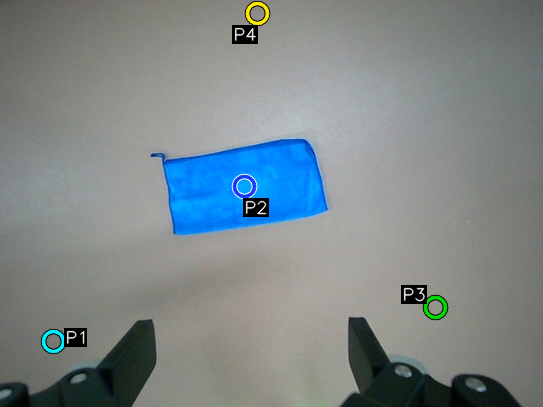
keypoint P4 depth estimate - 59.7 centimeters
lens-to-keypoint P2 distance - 62.9 centimeters
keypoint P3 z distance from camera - 65.8 centimeters
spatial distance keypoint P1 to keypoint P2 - 50.2 centimeters
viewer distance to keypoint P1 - 65.8 centimeters
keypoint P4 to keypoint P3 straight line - 66.5 centimeters
